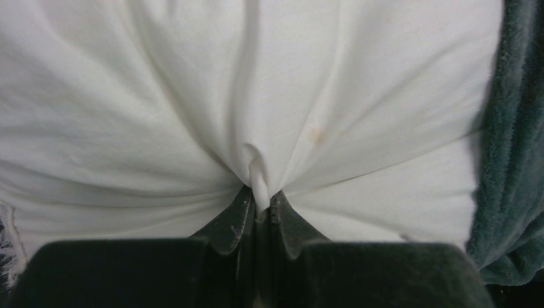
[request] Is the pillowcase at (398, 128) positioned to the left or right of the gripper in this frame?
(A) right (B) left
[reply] A
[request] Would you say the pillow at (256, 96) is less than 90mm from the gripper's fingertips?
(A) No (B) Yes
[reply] B
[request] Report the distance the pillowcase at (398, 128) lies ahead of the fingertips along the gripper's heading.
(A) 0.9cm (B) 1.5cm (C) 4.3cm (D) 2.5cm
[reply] D
